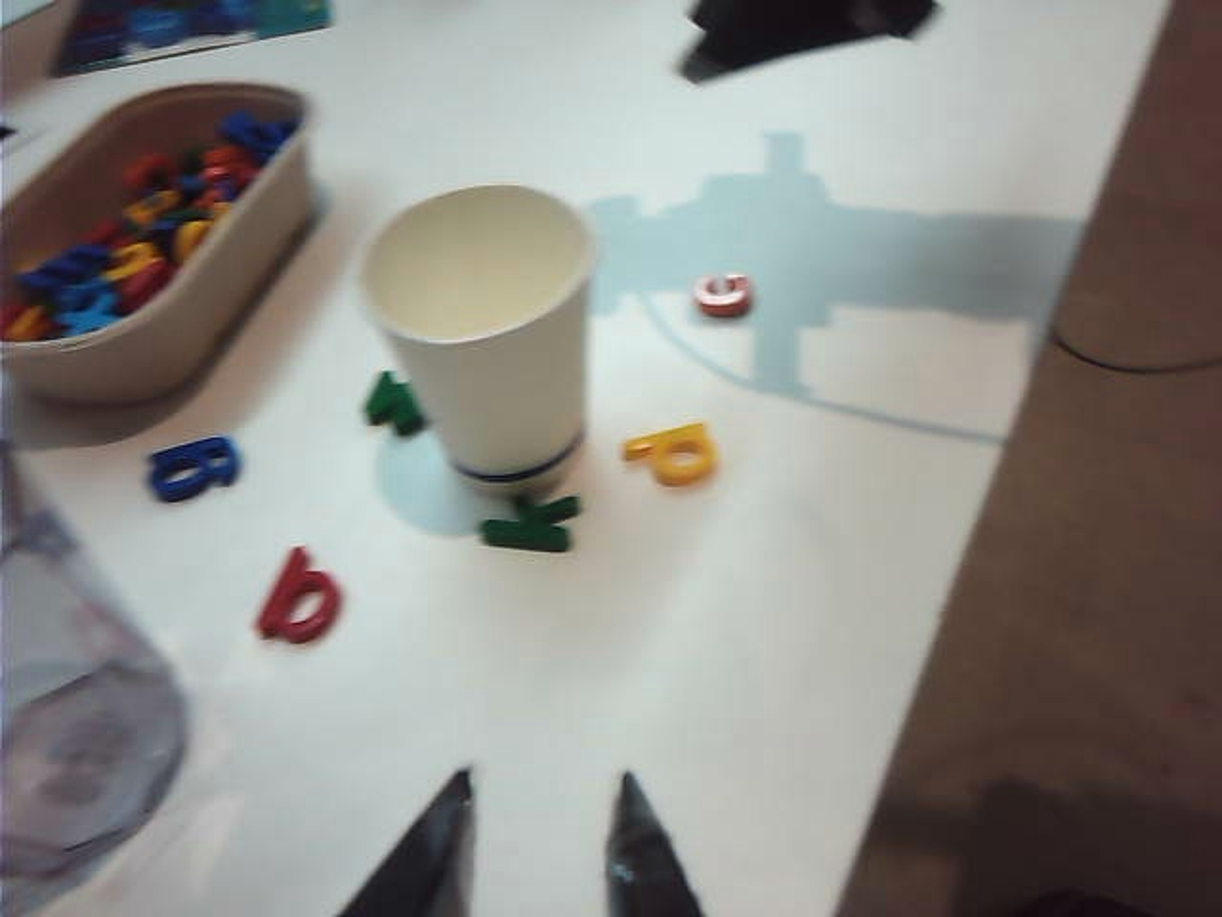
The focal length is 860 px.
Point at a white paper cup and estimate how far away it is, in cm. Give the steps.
Location: (478, 276)
Endpoints: (464, 478), (484, 186)
Span in pixels = √((484 - 464)² + (478 - 186)²) = 293 px
Real span ≈ 9.7 cm
Distance from the camera = focal length · real span / span in pixels = 860 · 9.7 / 293 = 28.5 cm
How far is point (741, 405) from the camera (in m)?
0.33
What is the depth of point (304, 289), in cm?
39.2
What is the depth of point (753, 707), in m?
0.25
